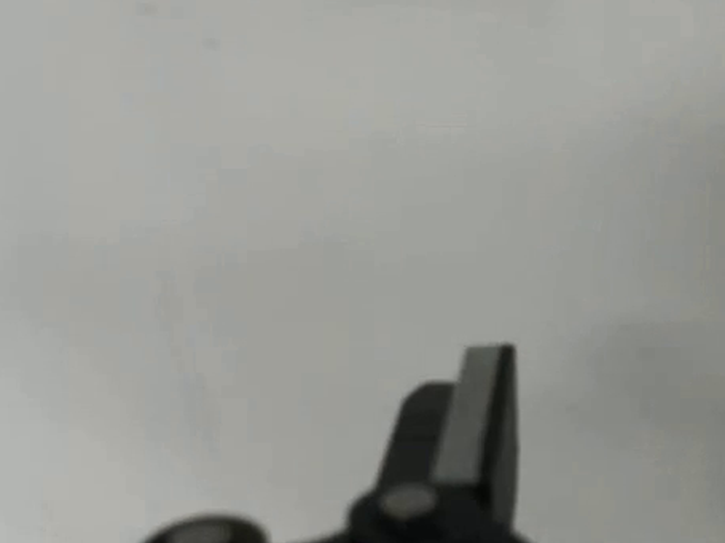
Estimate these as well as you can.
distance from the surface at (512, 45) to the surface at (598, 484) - 8.9 cm
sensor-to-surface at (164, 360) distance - 24.2 cm
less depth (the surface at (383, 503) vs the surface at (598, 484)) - The surface at (383, 503)
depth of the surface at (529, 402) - 22.7 cm
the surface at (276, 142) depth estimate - 22.0 cm
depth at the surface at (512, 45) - 20.4 cm
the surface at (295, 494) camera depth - 24.7 cm
